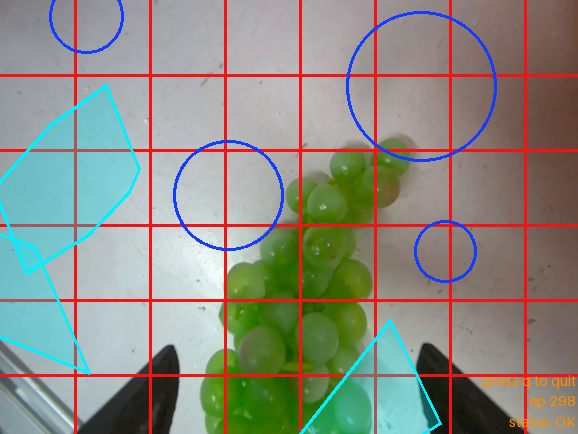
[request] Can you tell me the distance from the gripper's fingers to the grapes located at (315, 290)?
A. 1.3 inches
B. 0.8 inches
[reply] A.
